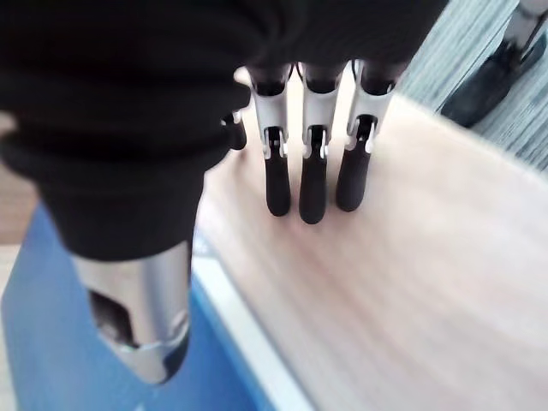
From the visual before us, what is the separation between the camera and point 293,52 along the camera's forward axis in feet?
0.233

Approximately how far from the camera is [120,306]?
2.76 inches

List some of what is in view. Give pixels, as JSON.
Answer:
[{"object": "blue folder", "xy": [50, 342]}]

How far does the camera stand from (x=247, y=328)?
4.79 inches

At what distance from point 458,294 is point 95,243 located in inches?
4.83

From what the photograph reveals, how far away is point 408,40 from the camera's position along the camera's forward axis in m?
0.074

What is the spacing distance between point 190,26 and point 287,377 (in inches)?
4.71

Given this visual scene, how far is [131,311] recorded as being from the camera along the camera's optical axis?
7.1 cm

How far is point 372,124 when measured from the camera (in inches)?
4.68

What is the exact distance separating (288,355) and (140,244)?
0.085 meters

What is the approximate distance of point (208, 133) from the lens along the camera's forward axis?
0.191 ft

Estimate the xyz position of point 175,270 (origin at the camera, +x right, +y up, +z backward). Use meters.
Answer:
(-0.023, -0.014, -0.071)

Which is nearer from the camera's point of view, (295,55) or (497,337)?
(295,55)

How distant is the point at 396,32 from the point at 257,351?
0.116 metres

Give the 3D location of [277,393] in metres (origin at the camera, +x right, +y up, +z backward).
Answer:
(0.006, -0.064, -0.100)

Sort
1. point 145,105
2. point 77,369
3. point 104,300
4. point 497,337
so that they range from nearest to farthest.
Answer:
point 145,105 < point 104,300 < point 497,337 < point 77,369

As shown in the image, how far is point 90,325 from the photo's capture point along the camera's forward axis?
15.1 centimetres

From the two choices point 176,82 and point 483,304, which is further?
point 483,304
